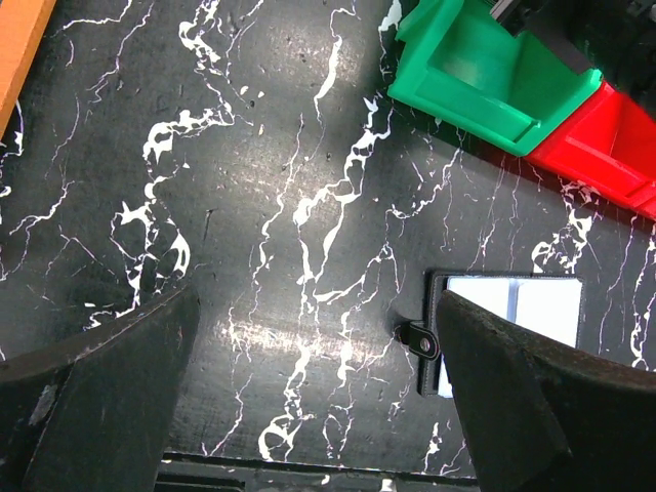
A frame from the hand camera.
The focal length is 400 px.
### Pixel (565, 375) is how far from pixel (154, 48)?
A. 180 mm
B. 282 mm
B.

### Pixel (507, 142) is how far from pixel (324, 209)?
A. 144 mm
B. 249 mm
A.

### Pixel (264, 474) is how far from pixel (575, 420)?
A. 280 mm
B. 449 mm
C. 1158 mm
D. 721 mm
A.

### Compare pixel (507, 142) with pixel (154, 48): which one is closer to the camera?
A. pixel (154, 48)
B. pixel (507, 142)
A.

